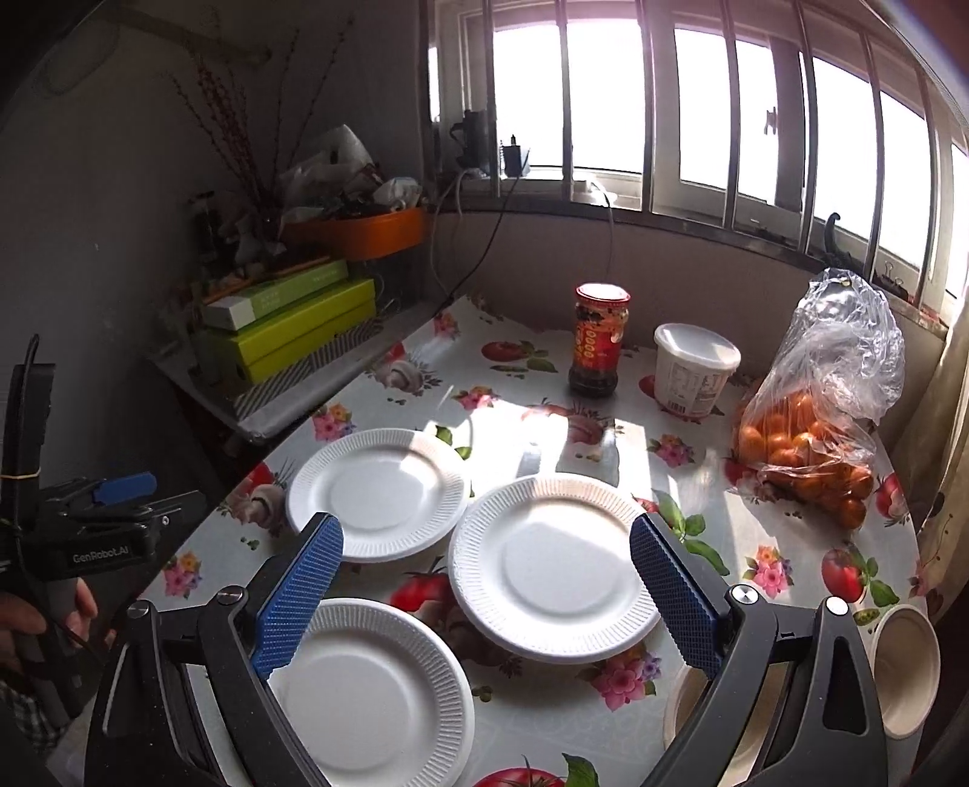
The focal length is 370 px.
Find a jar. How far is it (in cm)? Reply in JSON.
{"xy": [600, 304], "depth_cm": 39.4}
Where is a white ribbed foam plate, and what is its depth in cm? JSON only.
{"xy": [543, 572], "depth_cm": 27.3}
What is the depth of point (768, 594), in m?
0.221
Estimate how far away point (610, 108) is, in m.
0.455
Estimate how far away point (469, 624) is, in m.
0.239
